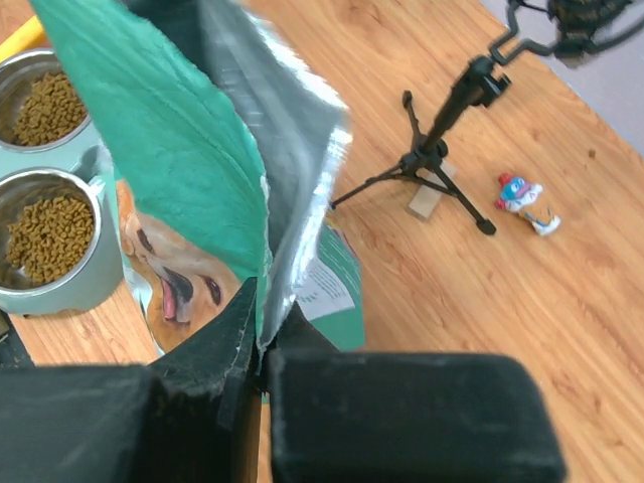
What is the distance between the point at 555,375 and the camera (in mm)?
465

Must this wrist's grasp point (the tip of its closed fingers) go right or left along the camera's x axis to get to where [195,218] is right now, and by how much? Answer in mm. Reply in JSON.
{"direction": "left", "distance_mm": 26}

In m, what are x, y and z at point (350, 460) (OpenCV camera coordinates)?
(0.002, 0.015, 0.030)

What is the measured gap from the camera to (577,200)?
1.741 feet

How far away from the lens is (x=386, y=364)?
35 millimetres

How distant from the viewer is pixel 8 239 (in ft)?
1.385

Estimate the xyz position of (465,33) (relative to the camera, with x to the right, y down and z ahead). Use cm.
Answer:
(19.1, -27.9, 59.1)

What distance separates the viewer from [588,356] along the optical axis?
1.559 ft

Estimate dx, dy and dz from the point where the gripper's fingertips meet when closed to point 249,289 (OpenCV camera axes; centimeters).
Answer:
(-0.5, -0.2, -1.3)

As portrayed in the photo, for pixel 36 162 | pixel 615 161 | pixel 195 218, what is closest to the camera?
pixel 195 218

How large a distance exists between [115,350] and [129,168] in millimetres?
337

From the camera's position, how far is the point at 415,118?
49.9cm

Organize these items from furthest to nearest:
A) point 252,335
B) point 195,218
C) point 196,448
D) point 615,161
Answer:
point 615,161
point 195,218
point 252,335
point 196,448

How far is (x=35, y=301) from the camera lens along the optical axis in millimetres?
384

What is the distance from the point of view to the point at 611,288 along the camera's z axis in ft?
1.647

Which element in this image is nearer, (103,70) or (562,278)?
(103,70)

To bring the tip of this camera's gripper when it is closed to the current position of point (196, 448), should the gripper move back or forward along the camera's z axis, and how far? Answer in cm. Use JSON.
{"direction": "back", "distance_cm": 9.5}

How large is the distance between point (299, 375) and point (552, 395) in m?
0.507

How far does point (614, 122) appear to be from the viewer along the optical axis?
0.562 meters

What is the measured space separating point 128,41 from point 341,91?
17.91 inches

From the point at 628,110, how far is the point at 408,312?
366 millimetres

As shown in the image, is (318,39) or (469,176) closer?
(469,176)

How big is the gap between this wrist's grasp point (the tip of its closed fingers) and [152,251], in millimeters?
59

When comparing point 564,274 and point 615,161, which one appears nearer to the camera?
point 564,274

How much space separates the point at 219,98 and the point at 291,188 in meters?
0.032

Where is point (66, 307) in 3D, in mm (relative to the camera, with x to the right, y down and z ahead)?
(-252, 65, 406)

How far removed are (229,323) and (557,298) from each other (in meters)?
0.479
